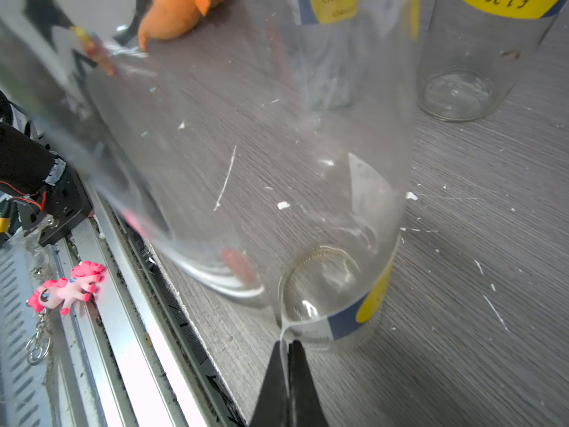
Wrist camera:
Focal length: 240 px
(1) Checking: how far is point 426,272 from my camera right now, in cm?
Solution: 16.0 cm
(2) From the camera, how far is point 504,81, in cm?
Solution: 15.9 cm
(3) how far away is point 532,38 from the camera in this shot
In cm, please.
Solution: 13.6 cm
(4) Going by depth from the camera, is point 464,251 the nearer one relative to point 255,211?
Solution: yes
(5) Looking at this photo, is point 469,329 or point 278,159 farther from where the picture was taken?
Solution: point 278,159
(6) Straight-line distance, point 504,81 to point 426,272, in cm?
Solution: 13.3 cm
